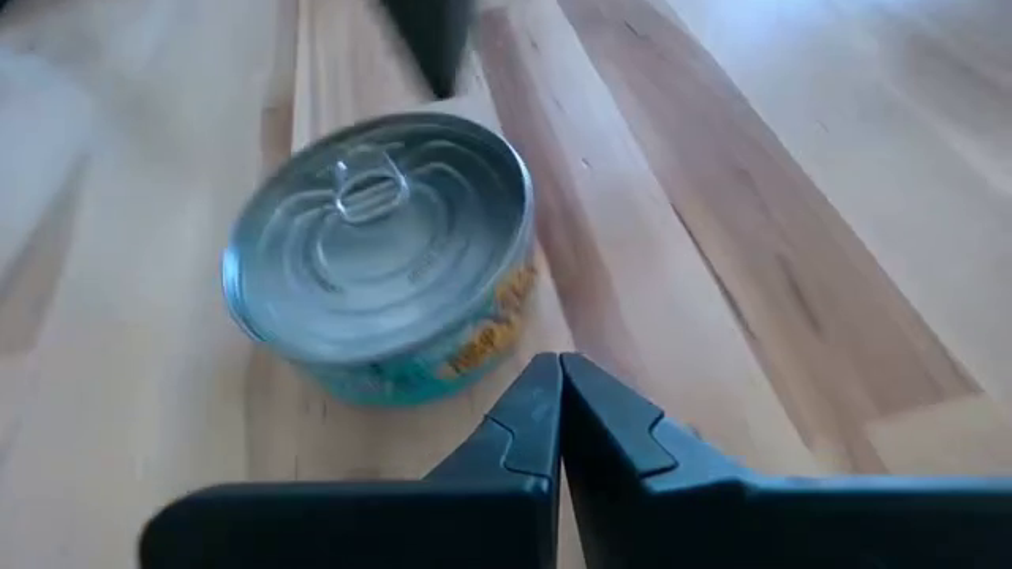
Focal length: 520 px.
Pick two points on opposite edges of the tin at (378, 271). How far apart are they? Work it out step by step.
True size ≈ 8.2 cm
Edge pixels: (373, 120), (383, 403)
Size in the image = √((383 − 373)² + (403 − 120)²) = 283 px
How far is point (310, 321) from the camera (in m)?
0.127
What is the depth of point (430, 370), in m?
0.127
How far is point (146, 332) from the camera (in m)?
0.175
